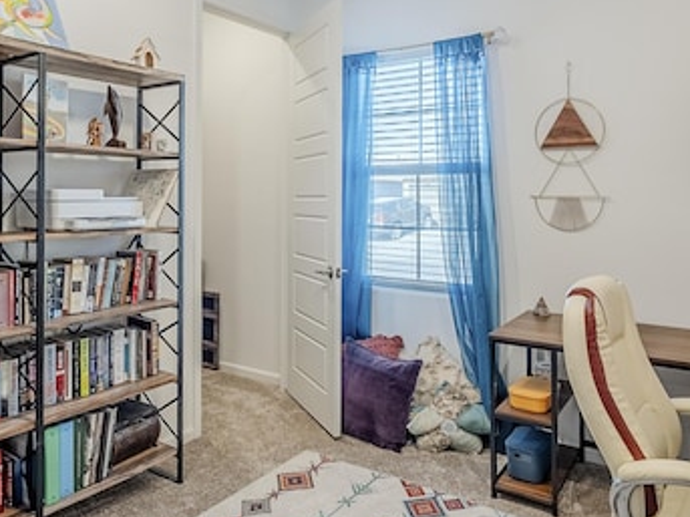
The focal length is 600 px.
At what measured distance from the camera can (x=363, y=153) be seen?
362cm

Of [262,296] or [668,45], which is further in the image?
[262,296]

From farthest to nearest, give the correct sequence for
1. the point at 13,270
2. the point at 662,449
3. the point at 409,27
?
the point at 409,27
the point at 13,270
the point at 662,449

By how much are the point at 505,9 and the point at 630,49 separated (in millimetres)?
676

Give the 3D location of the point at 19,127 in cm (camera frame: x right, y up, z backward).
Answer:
(-133, 54, -240)

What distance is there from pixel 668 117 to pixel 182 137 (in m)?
2.26

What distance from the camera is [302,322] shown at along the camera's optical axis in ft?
12.2

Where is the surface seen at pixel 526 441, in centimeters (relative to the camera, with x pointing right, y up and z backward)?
(80, -79, -276)

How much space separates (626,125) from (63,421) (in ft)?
9.24

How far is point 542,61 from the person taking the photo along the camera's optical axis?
305 cm

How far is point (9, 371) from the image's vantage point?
2.26 metres

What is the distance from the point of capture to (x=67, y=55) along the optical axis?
2224 millimetres

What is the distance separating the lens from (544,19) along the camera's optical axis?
9.92ft

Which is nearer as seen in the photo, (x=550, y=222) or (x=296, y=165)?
(x=550, y=222)

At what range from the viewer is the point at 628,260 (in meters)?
2.92

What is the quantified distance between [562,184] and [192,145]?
194 centimetres

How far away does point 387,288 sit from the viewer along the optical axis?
3695 millimetres

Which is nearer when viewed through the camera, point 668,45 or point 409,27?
point 668,45

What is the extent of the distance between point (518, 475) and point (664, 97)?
1.85 meters

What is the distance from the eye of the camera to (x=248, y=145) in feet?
13.7

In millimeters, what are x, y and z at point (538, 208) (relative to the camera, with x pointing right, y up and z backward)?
(1003, 270, -3136)

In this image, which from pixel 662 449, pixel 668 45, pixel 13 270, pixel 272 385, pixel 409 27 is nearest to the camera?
pixel 662 449

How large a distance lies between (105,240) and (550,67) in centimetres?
237
